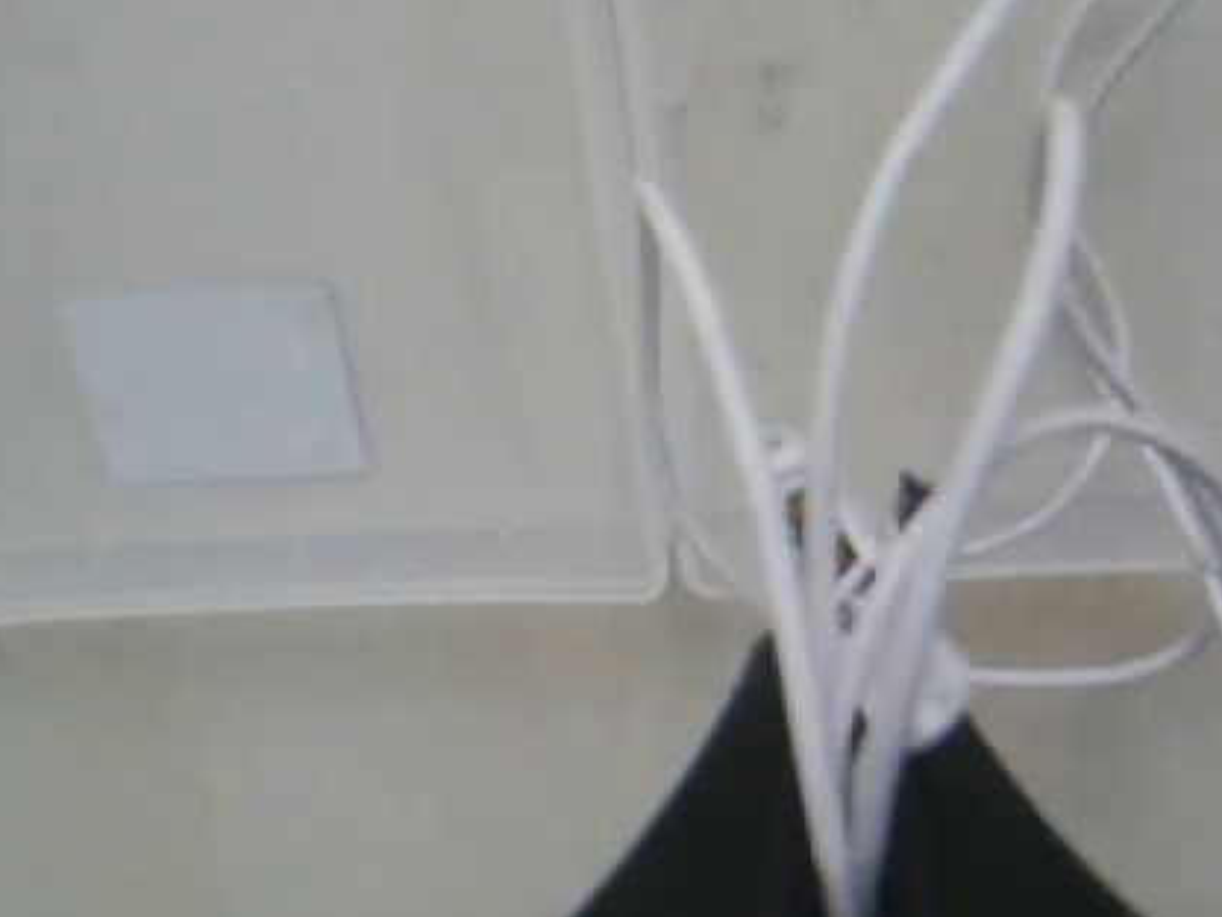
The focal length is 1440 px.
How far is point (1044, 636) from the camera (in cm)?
18.7
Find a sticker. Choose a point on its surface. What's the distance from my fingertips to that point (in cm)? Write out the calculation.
Where the fingertips would meet: at (842, 737), depth: about 12.0 cm
Sticker: at (215, 386), depth: about 17.2 cm
Ahead = object depth - fingertip depth = 17.2 - 12.0 = 5.2 cm
Right of the fingertips: about -7.3 cm
Down from the fingertips: about -2.8 cm
Straight-line distance = sqrt(ahead^2 + right^2 + down^2) = sqrt(5.2^2 + (-7.3)^2 + (-2.8)^2) = 9.4 cm
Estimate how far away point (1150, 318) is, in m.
0.167
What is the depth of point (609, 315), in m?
0.168
